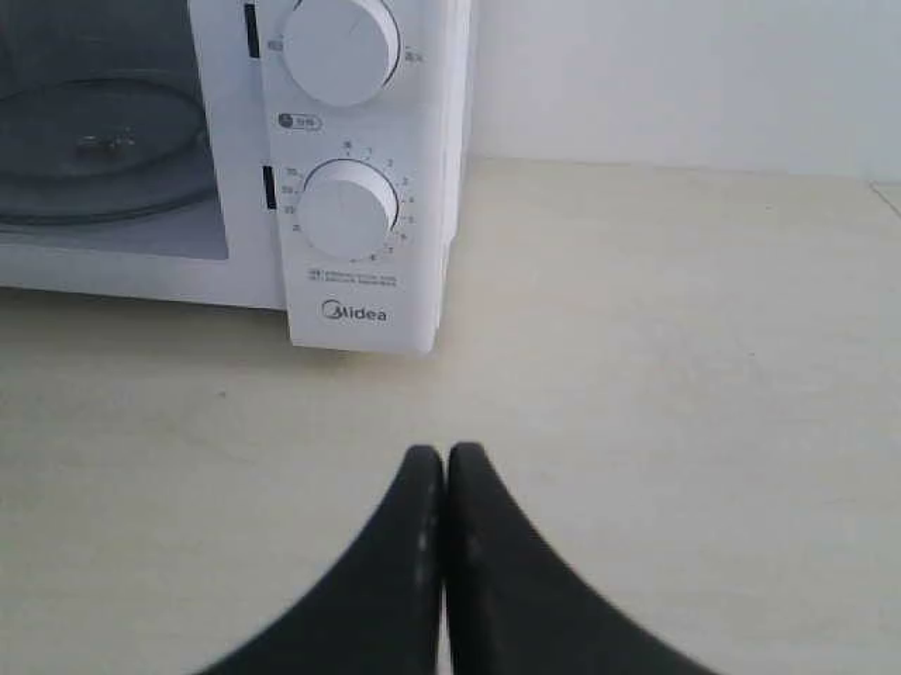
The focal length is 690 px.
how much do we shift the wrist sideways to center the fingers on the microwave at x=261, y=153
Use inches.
Left: 3.6 in
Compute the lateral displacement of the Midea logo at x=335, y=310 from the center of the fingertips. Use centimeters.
Left: 5.7 cm
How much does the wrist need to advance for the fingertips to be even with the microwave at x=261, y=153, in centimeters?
25.5 cm
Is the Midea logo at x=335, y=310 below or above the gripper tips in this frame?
Above
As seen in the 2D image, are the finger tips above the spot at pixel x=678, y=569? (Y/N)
Y
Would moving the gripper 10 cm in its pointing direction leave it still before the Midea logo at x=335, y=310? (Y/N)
Y
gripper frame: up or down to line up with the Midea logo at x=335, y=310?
Down
